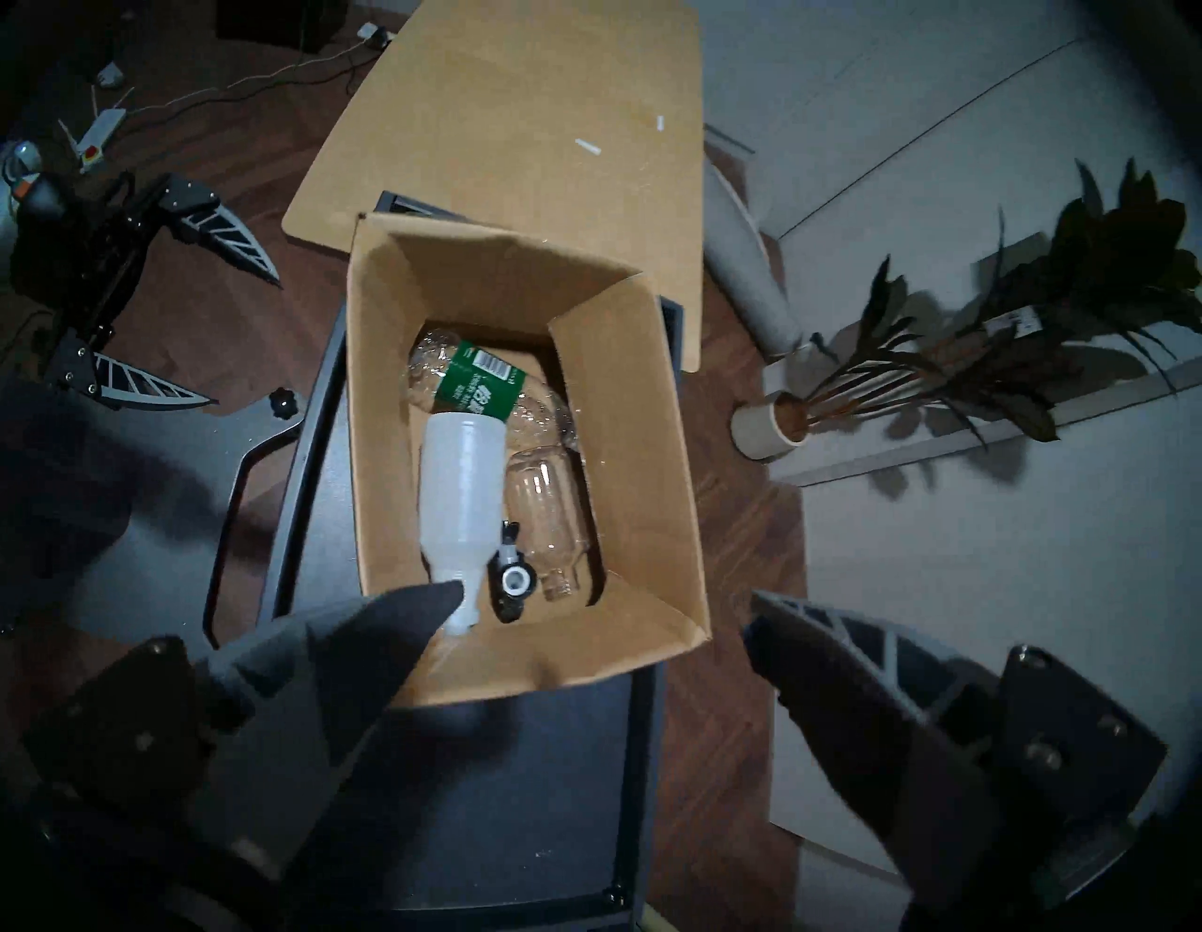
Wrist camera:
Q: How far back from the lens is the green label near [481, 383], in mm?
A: 397
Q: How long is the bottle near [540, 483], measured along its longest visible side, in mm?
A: 143
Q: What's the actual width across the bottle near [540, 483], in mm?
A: 60
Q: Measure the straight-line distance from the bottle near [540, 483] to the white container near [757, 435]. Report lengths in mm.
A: 1436
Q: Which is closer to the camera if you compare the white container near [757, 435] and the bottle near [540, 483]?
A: bottle
